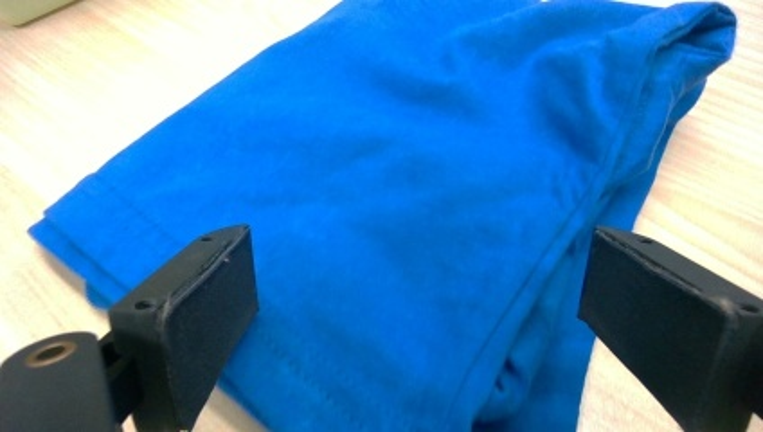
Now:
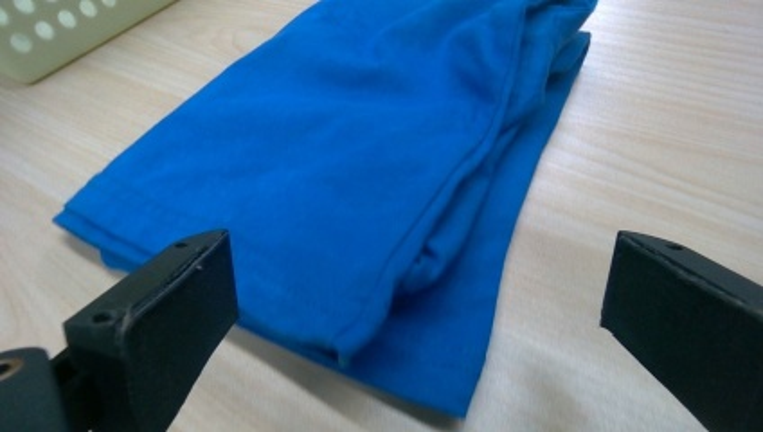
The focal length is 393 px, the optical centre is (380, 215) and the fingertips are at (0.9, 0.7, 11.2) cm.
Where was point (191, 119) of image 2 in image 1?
[208, 118]
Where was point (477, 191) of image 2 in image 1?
[562, 280]
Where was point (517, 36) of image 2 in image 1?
[639, 82]
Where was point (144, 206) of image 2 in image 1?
[144, 232]
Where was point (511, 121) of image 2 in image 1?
[611, 189]
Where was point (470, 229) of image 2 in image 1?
[551, 336]
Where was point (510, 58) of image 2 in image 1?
[625, 108]
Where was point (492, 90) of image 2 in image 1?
[595, 146]
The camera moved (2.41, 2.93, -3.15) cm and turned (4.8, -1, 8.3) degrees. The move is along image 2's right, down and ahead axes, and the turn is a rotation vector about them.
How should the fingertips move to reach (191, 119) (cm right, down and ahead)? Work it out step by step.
In image 1: (208, 118)
Lens distortion: small
Without the rotation = (208, 118) rotated by (-4.8, 1, -8.3) degrees = (209, 177)
Parallax in y = 177 - 119 = 58 px
Pixels from centre = 177 - 215 = -38 px
Depth = (focal length · move down - pixels from centre · move ahead) / parallax = (393 · 2.93 - (-38) · (-3.15)) / 58 = (1151.49 - 119.7) / 58 = 1031.79 / 58 = 17.8 cm
Right of the camera = (x - centre x) · depth / focal length = (191 - 380) · 17.8 / 393 = -8.6 cm
Down from the camera = (y - centre y) · depth / focal length = (119 - 215) · 17.8 / 393 = -4.3 cm
From the fingertips = (right, down, depth) - fingertips = (-8.6, -4.3, 17.8) - (0.9, 0.7, 11.2) = (-9.5, -5.0, 6.6) cm
Is that point where the fingertips would close? no
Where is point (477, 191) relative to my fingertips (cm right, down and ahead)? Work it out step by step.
In image 1: (562, 280)
Lens distortion: small
Without the rotation = (562, 280) rotated by (-4.8, 1, -8.3) degrees = (583, 287)
Parallax in x = 583 - 477 = 106 px
Pixels from centre = 583 - 380 = 203 px
Depth = (focal length · move right - pixels from centre · move ahead) / parallax = (393 · 2.41 - 203 · (-3.15)) / 106 = (947.13 - (-639.45)) / 106 = 1586.58 / 106 = 15.0 cm
Right of the camera = (x - centre x) · depth / focal length = (477 - 380) · 15.0 / 393 = 3.7 cm
Down from the camera = (y - centre y) · depth / focal length = (191 - 215) · 15.0 / 393 = -0.9 cm
From the fingertips = (right, down, depth) - fingertips = (3.7, -0.9, 15.0) - (0.9, 0.7, 11.2) = (2.8, -1.6, 3.8) cm
Is that point where the fingertips would close? no
